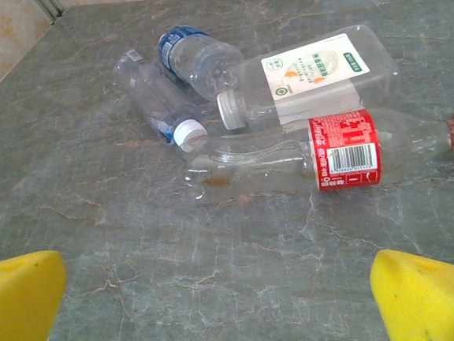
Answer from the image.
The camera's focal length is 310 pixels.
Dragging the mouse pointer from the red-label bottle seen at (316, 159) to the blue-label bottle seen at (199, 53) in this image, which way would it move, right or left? left
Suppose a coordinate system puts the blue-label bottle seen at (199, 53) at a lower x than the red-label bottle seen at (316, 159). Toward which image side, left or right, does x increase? right
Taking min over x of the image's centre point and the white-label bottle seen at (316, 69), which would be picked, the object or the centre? the centre
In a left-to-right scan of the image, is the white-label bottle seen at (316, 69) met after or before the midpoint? after
